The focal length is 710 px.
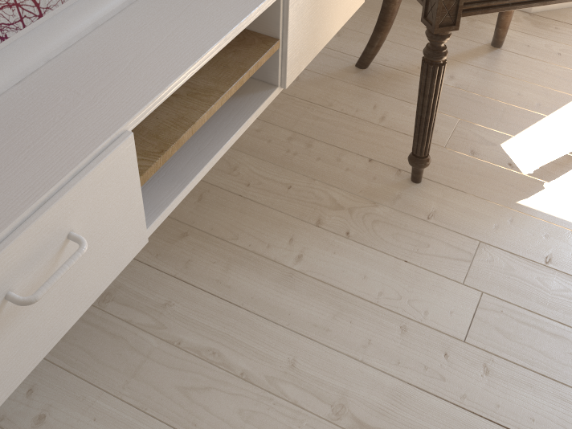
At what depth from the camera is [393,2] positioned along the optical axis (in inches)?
59.5

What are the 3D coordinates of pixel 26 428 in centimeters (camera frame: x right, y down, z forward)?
(-36, 30, 105)

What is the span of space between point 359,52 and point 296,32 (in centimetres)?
61

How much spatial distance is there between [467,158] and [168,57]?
0.77 meters

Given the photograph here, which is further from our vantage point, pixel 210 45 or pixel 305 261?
pixel 305 261

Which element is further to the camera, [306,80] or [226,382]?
[306,80]

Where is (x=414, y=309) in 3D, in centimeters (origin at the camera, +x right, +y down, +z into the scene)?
(21, 16, 121)

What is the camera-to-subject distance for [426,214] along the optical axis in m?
1.36

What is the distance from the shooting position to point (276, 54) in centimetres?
116

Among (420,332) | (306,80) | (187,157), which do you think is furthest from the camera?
(306,80)

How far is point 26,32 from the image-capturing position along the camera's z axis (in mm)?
872

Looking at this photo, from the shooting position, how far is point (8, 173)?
0.76 meters

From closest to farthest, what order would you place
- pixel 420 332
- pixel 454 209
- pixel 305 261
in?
pixel 420 332 → pixel 305 261 → pixel 454 209

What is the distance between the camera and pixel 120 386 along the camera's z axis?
3.60 feet

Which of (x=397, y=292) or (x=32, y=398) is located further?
(x=397, y=292)

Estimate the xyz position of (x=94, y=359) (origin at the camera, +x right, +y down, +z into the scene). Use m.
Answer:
(-0.29, 0.22, 1.13)

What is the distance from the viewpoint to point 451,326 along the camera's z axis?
118 cm

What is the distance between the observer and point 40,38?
898 mm

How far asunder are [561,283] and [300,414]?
1.72 ft

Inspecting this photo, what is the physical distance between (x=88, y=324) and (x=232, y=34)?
0.52m

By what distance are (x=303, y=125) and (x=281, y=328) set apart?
0.52 metres

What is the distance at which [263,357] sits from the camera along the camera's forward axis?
44.7 inches

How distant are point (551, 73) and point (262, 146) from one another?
77 centimetres
